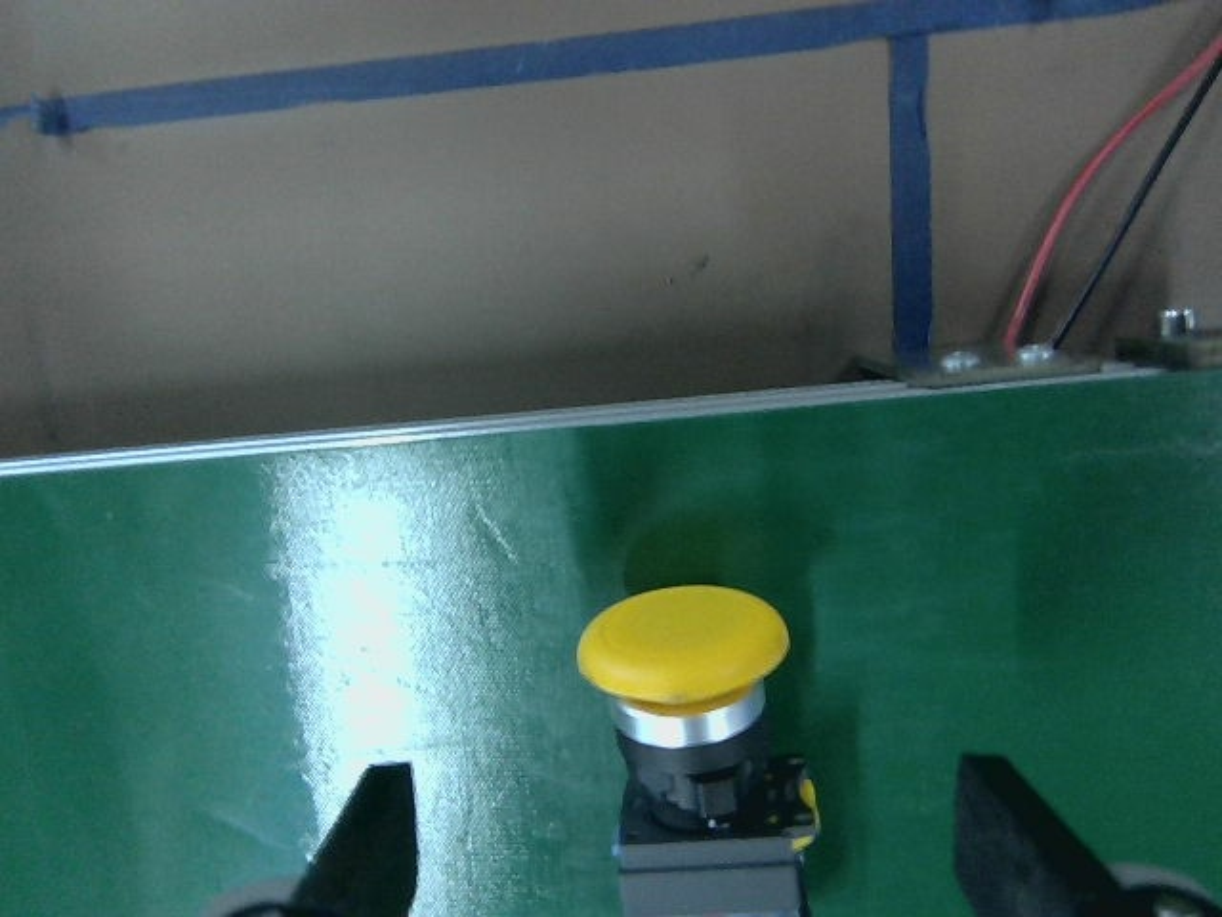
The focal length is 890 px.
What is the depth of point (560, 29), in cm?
23.6
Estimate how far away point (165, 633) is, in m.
0.202
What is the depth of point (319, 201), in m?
0.250
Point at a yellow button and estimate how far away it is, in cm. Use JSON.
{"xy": [680, 644], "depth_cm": 17.0}
